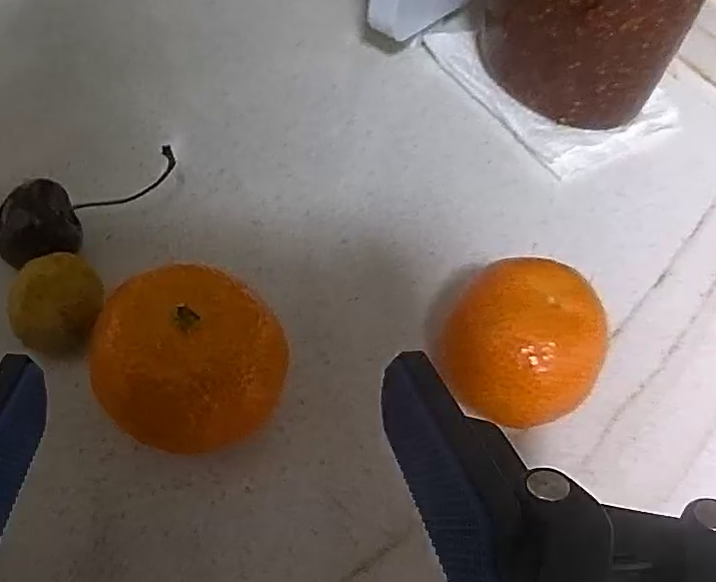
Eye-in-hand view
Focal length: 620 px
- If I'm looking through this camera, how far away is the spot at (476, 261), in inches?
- Approximately 8.1 in.
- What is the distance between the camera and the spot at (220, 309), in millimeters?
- Roughly 137 mm.
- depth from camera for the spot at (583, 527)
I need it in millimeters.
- About 77 mm from the camera.
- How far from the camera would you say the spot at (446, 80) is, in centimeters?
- Depth: 26.1 cm.
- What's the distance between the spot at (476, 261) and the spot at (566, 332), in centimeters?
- 5.9 cm
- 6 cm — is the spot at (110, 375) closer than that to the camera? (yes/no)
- no
